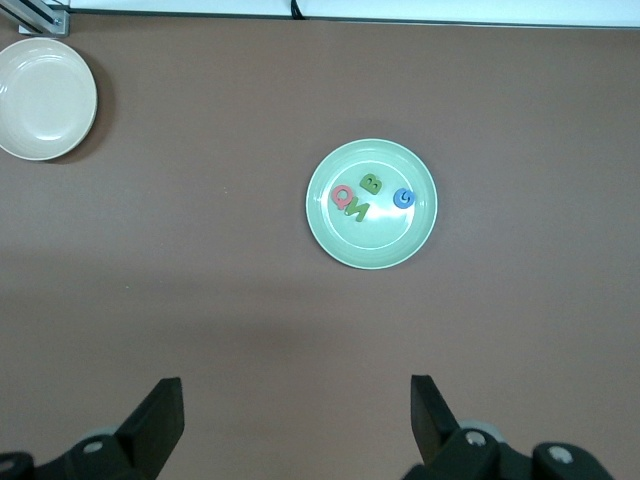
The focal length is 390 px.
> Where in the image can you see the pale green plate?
380,245
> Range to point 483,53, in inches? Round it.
24
